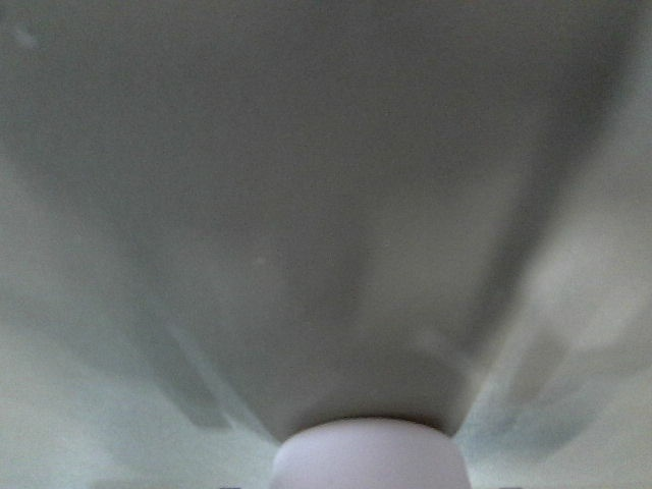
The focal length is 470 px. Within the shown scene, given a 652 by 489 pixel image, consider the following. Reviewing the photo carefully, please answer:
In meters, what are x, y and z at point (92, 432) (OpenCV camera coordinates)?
(-0.072, 0.058, 0.144)

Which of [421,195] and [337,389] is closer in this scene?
[421,195]

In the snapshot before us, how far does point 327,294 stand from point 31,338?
6.4 cm

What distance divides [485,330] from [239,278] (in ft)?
0.165

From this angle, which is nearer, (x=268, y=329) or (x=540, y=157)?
(x=540, y=157)

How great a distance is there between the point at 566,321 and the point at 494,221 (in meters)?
0.037

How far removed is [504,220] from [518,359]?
49 mm

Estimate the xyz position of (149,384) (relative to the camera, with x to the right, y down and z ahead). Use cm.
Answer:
(-4.4, 3.5, 11.6)

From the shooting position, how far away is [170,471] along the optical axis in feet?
0.588

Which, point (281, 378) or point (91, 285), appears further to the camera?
point (281, 378)

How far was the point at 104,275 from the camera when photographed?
8.1 centimetres

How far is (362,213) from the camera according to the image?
0.226ft

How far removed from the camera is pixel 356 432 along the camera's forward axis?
5.06 inches

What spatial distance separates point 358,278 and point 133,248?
3.7cm

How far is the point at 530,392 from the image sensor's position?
12.0cm

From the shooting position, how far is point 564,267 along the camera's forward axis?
79 mm

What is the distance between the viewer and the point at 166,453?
0.531 ft

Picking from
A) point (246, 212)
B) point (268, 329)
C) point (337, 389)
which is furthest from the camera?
point (337, 389)

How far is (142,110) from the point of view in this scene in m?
0.056

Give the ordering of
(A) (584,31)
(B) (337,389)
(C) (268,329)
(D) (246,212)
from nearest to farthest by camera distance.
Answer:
(A) (584,31) → (D) (246,212) → (C) (268,329) → (B) (337,389)

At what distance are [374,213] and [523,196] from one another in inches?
0.82

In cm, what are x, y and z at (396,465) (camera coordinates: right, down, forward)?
(1.8, 5.8, 12.2)

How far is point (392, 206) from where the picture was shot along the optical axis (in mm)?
68
